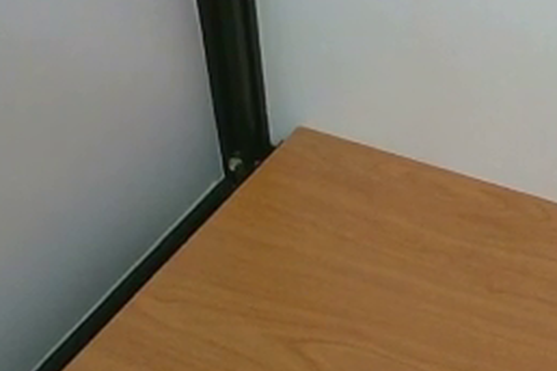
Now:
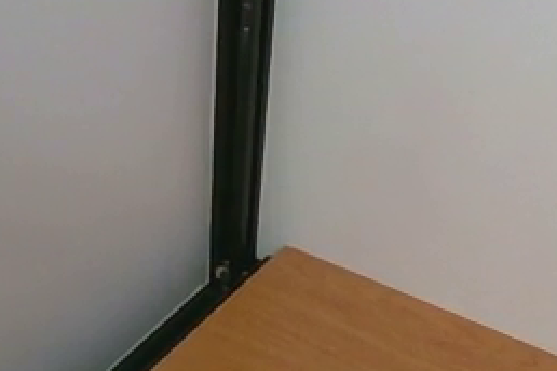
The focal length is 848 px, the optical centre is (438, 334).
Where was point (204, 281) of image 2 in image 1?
[218, 175]
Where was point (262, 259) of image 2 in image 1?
[275, 145]
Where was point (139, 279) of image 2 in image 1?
[137, 179]
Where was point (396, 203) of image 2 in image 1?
[408, 62]
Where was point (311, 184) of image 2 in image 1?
[314, 51]
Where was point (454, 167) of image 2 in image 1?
[467, 8]
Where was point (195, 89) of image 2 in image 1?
out of view
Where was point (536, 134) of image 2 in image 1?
out of view
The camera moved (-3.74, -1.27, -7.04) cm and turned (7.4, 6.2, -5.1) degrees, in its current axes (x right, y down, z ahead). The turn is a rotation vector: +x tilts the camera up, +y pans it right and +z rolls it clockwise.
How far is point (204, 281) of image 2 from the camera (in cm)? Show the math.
In image 1: (218, 175)
Lens distortion: small
Corrected for the turn = (218, 175) rotated by (-7.4, -6.2, 5.1) degrees = (132, 260)
Disparity in x = 132 - 204 = -72 px
Pixels from centre = 132 - 438 = -306 px
Depth = (focal length · move right - pixels from centre · move ahead) / disparity = (848 · (-3.74) - (-306) · (-7.04)) / (-72) = (-3171.52 - 2154.24) / (-72) = -5325.76 / (-72) = 74.0 cm
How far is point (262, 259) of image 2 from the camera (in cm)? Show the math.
In image 1: (275, 145)
Lens distortion: small
Corrected for the turn = (275, 145) rotated by (-7.4, -6.2, 5.1) degrees = (195, 236)
Disparity in x = 195 - 262 = -67 px
Pixels from centre = 195 - 438 = -243 px
Depth = (focal length · move right - pixels from centre · move ahead) / disparity = (848 · (-3.74) - (-243) · (-7.04)) / (-67) = (-3171.52 - 1710.72) / (-67) = -4882.24 / (-67) = 72.9 cm
